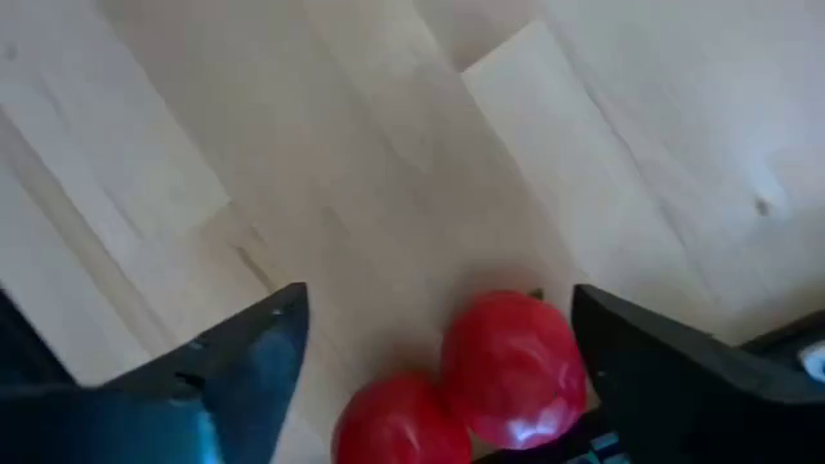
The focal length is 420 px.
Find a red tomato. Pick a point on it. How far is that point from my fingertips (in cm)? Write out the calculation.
Where the fingertips would meet: at (452, 302), depth: about 10.9 cm
Red tomato: at (396, 429), depth: about 18.9 cm
Ahead = object depth - fingertip depth = 18.9 - 10.9 = 8.0 cm
Right of the fingertips: about -1.7 cm
Down from the fingertips: about 7.2 cm
Straight-line distance = sqrt(ahead^2 + right^2 + down^2) = sqrt(8.0^2 + (-1.7)^2 + 7.2^2) = 10.9 cm
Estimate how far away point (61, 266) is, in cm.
28.0
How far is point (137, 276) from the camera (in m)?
0.27
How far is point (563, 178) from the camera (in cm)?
20.1
